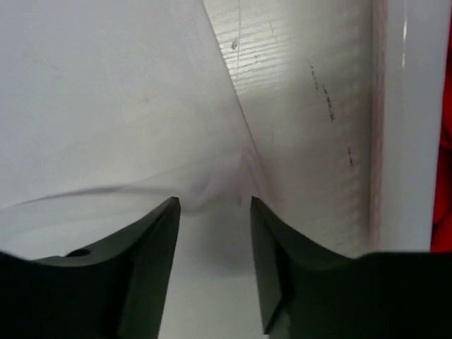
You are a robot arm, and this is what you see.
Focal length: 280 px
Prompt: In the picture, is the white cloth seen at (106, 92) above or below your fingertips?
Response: above

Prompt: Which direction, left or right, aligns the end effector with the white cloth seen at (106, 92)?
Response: left

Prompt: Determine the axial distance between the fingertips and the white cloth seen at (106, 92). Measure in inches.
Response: 2.7 inches

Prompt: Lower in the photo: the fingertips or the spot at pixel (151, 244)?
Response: the spot at pixel (151, 244)

